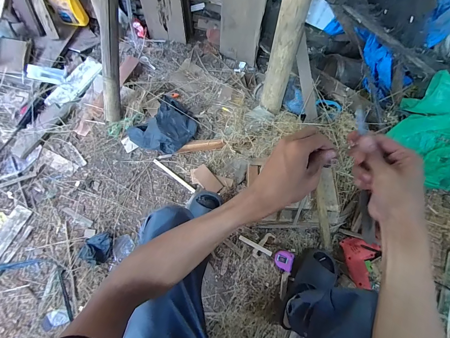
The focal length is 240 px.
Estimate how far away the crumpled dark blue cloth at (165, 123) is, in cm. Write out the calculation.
Edges: (140, 147), (184, 106)
True size ≈ 23.0 cm
Size in pixels = √((184 − 140)² + (147 − 106)²) = 60 px
Distance from the camera = focal length × true size / size in pixels = 240 × 23.0 / 60 = 92.0 cm
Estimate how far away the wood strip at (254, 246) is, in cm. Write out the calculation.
Edges: (238, 237), (271, 255)
True size ≈ 12.6 cm
Size in pixels = √((271 − 238)² + (255 − 237)²) = 38 px
Distance from the camera = focal length × true size / size in pixels = 240 × 12.6 / 38 = 79.6 cm
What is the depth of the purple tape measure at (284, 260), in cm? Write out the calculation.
Edges: (288, 251), (283, 271)
True size ≈ 6.8 cm
Size in pixels = √((288 − 283)² + (271 − 251)²) = 21 px
Distance from the camera = focal length × true size / size in pixels = 240 × 6.8 / 21 = 77.7 cm
